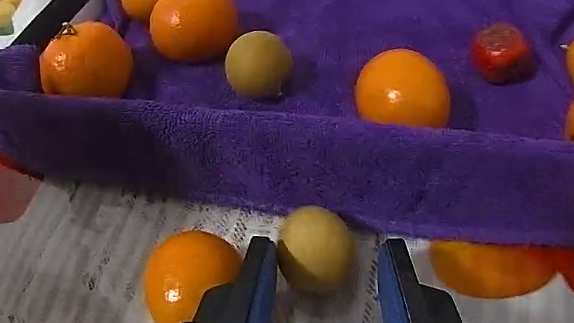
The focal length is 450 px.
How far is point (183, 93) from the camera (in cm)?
18.4
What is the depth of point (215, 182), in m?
0.143
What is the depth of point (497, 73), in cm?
16.6
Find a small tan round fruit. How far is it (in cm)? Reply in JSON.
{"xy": [315, 244], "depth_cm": 11.6}
